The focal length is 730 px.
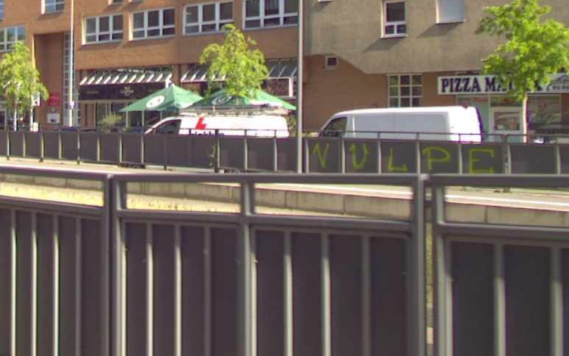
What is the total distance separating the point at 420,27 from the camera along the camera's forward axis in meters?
33.8

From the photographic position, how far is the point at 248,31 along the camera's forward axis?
3865 centimetres

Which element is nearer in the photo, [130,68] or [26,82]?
[26,82]

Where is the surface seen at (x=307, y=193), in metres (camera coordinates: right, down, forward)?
(0.33, 0.23, 12.17)

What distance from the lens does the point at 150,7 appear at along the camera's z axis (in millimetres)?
41376

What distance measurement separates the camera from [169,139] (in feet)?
54.2

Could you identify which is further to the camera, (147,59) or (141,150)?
(147,59)

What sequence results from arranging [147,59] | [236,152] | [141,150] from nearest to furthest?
1. [236,152]
2. [141,150]
3. [147,59]

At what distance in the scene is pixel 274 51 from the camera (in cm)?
3779

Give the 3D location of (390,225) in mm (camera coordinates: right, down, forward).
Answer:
(1402, 612, 10945)

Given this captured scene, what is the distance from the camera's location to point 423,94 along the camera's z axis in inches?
1396

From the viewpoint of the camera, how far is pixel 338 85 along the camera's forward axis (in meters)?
37.1

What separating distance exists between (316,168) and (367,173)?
990 millimetres

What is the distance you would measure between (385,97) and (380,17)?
148 inches

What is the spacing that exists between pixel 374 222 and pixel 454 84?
23.3 metres

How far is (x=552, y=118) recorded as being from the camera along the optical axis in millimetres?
33294

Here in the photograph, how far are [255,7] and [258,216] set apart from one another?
32.3 m

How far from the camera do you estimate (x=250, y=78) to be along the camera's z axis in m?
31.7

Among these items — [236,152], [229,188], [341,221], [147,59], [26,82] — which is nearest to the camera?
[341,221]

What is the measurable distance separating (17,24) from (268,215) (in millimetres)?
40796

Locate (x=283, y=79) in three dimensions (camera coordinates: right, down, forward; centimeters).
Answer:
(-6, -476, 3711)

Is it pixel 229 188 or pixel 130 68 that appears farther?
pixel 130 68

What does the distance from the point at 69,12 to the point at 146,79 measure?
7.86m
